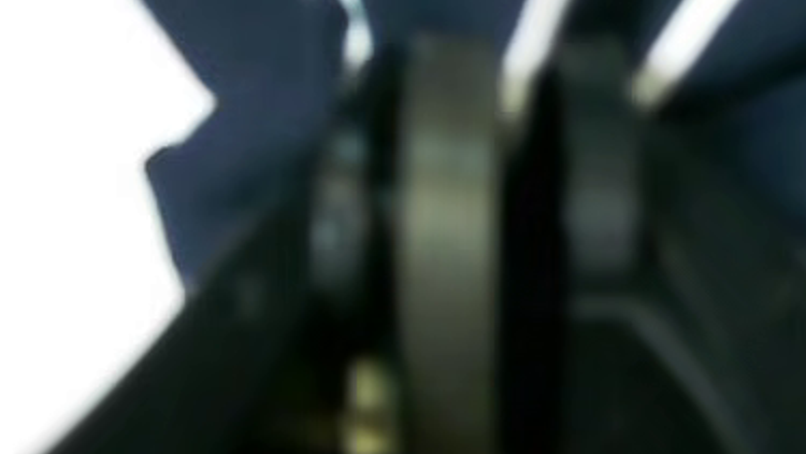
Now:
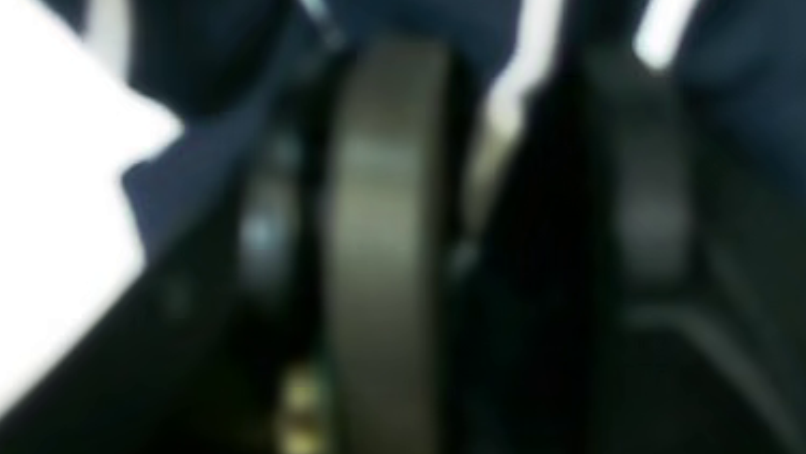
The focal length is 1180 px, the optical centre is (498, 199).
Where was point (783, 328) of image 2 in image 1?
on the gripper
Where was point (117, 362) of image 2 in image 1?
on the gripper
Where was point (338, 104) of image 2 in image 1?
on the gripper
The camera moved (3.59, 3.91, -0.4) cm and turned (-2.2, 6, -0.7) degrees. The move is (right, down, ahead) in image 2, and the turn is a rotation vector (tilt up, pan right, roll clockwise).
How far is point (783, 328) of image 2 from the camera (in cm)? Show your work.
Same point in image 1: it moves with the camera, so can't triangulate
Estimated depth ≈ 7.8 cm
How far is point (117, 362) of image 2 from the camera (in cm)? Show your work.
Same point in image 1: it moves with the camera, so can't triangulate
Estimated depth ≈ 7.7 cm
